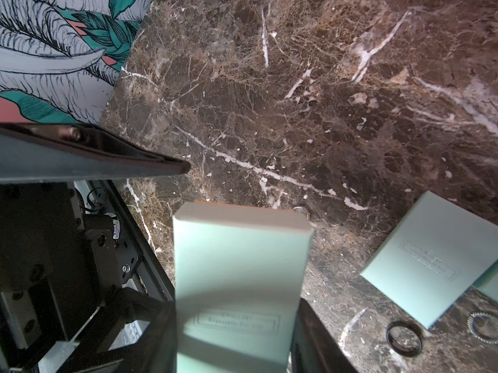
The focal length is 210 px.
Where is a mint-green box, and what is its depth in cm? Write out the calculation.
Position in the image: (242, 247)
Opposite edges: (175, 287), (301, 287)
Size in pixels = 301 − 175 = 126 px
Physical size ≈ 4.9 cm
Depth = focal length × physical size / size in pixels = 210 × 4.9 / 126 = 8.2 cm
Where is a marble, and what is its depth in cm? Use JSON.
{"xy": [338, 106], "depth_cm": 22.7}
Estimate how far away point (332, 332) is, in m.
0.21
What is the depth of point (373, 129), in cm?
20.7
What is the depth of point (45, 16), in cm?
41.7
